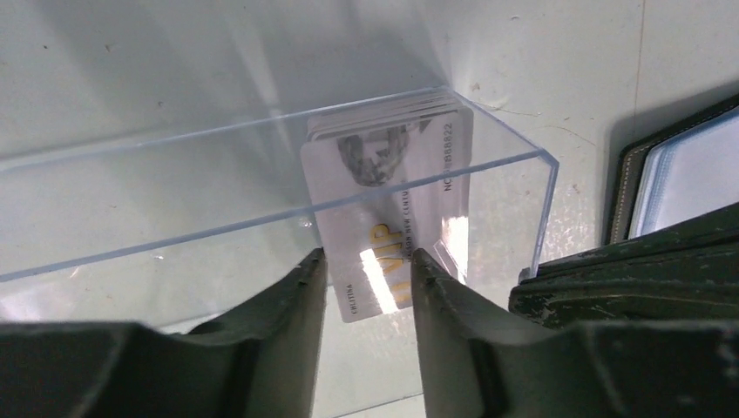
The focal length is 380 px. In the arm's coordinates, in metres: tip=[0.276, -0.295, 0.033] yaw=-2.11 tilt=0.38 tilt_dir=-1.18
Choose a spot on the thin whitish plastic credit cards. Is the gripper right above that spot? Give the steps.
Thin whitish plastic credit cards: at (388, 117)
Where the gripper would land: (368, 257)
Error right in the picture ≈ 0.008 m
Error up in the picture ≈ 0.054 m
Picture right, in the arm's axes = (cos(yaw), sin(yaw)) = (cos(-2.11), sin(-2.11)) = (-0.513, -0.858)
Picture up, in the arm's axes = (-sin(yaw), cos(yaw)) = (0.858, -0.513)
Move = error right × picture right + error up × picture up = 0.008 × (-0.513, -0.858) + 0.054 × (0.858, -0.513) = (0.042, -0.035) m
New position = tip + move = (0.276, -0.295) + (0.042, -0.035) = (0.318, -0.330) m
Length of the move = √(0.042² + (-0.035)²) = 0.055 m
Lined up (within 0.02 m)? 0.055 ≥ 0.02, so no
